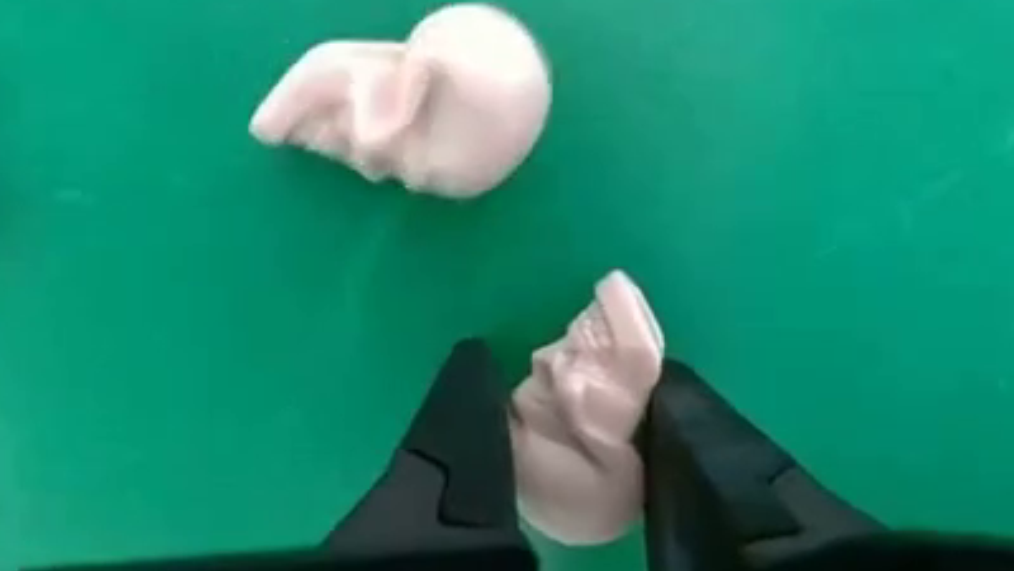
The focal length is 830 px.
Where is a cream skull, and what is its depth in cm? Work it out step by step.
Location: (422, 107)
Edge pixels: (300, 60), (544, 121)
Size in pixels = sqrt((544 - 300)**2 + (121 - 60)**2) = 252 px
Actual size ~ 3.2 cm
Distance = focal length * actual size / size in pixels = 830 * 3.2 / 252 = 10.5 cm
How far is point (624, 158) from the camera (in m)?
0.118
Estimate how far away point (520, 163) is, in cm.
11.6
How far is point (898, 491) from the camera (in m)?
0.127
